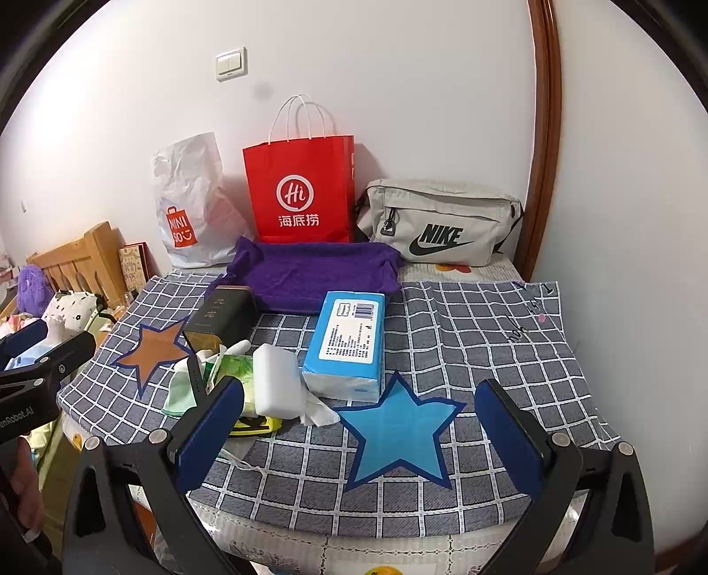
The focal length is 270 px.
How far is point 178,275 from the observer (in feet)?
1.903

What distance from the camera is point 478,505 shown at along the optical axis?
209 mm

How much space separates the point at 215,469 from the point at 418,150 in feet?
2.417

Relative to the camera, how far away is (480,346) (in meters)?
0.388

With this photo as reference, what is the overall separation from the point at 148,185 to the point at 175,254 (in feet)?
1.131

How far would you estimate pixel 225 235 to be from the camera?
0.573 meters

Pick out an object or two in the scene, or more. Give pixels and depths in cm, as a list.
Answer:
- blue star (398,437): 28.3 cm
- grey checked cloth (464,335): 41.0 cm
- grey Nike pouch (437,221): 54.8 cm
- white sponge (276,380): 28.3 cm
- blue tissue pack (349,341): 33.8 cm

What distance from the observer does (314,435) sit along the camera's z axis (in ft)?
0.948

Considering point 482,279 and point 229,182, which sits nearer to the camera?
point 482,279

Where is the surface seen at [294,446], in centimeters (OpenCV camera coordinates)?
(-7.6, 16.9, 27.7)

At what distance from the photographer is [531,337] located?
40.0 cm

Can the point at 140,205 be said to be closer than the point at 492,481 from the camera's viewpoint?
No

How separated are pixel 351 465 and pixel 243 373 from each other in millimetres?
167

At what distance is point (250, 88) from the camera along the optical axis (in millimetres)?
494

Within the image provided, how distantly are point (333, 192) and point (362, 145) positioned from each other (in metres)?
0.167

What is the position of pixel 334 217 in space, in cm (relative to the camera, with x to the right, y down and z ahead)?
(-5.6, -18.4, 58.3)

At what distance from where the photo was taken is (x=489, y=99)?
484 mm

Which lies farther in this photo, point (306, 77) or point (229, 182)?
point (229, 182)
